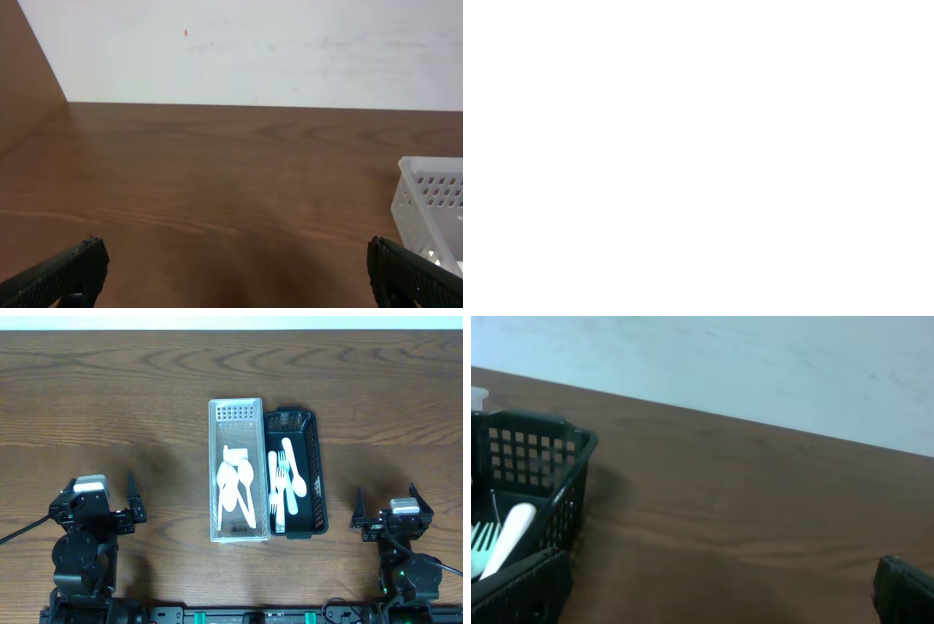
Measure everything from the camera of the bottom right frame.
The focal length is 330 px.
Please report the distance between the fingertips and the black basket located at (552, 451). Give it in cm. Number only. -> 28
